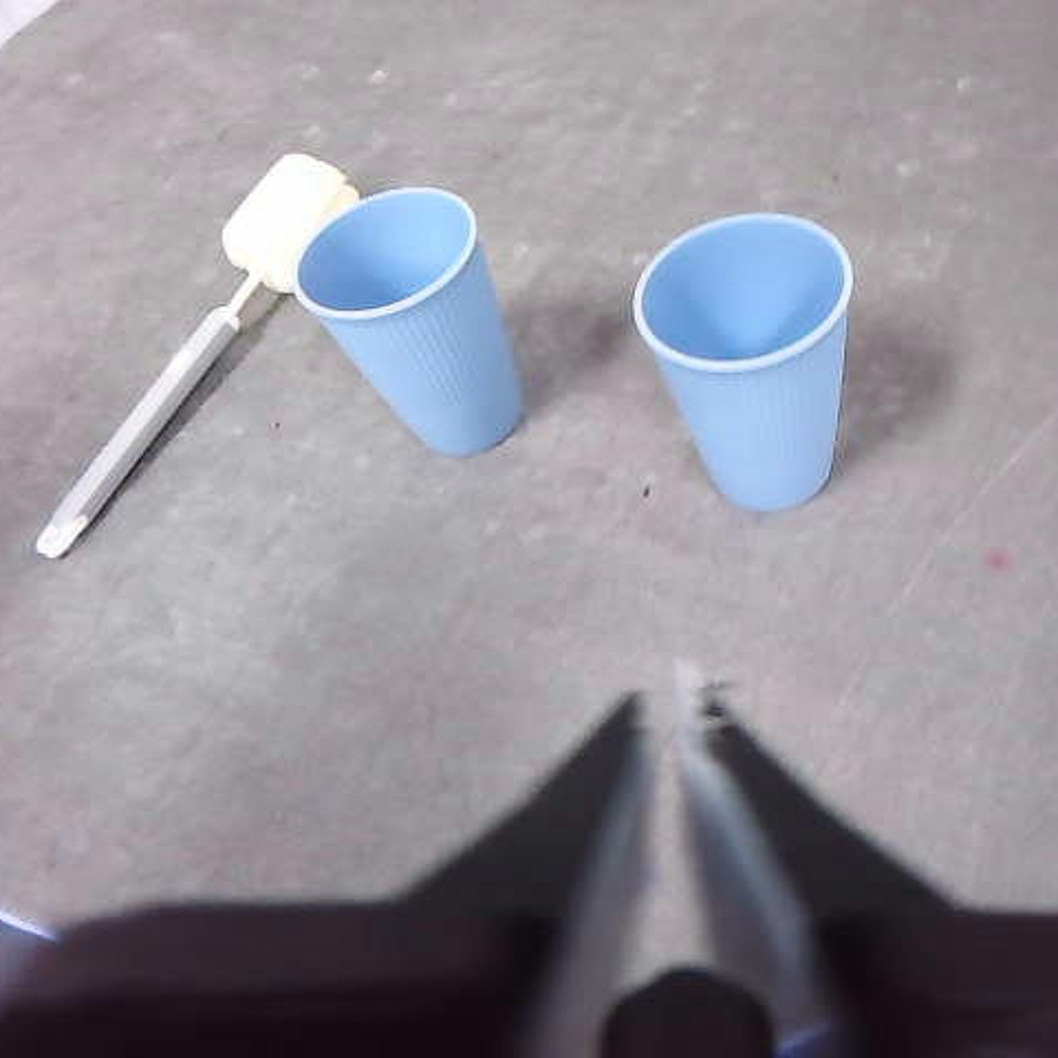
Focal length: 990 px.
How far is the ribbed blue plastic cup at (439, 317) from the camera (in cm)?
44.2
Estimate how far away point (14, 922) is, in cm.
39.6
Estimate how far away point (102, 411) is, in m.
0.564
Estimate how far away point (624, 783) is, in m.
0.101
